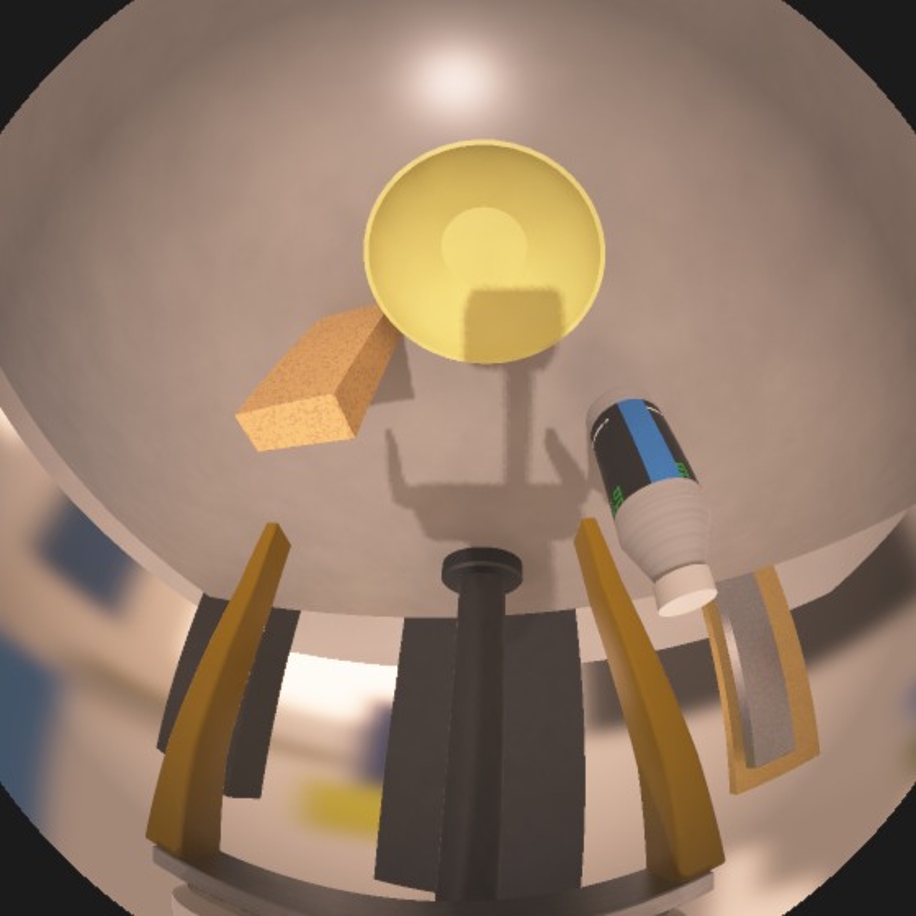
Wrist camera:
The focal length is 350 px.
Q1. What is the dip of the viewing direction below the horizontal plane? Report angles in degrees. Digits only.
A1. 46

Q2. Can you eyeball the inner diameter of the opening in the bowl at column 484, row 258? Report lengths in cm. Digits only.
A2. 10.2

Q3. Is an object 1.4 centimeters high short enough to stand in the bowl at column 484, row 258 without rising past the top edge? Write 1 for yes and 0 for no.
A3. 1

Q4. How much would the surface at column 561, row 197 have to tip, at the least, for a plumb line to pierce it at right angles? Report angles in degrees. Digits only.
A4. 49

